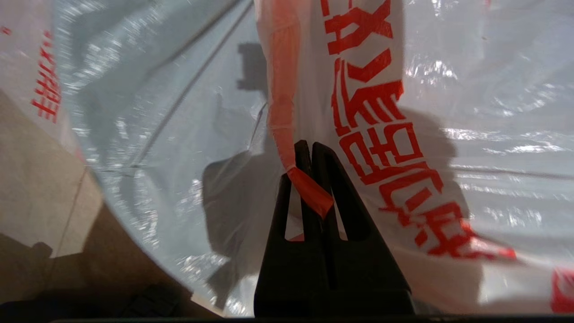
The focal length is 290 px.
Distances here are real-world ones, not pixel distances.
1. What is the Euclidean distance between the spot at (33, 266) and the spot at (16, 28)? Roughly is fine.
0.42 m
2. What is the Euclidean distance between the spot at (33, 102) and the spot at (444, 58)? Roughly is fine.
0.40 m
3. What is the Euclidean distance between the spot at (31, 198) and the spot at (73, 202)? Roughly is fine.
0.07 m
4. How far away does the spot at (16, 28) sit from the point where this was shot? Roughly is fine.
0.28 m
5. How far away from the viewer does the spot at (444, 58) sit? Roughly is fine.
0.15 m
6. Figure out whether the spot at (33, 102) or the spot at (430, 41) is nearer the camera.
the spot at (430, 41)
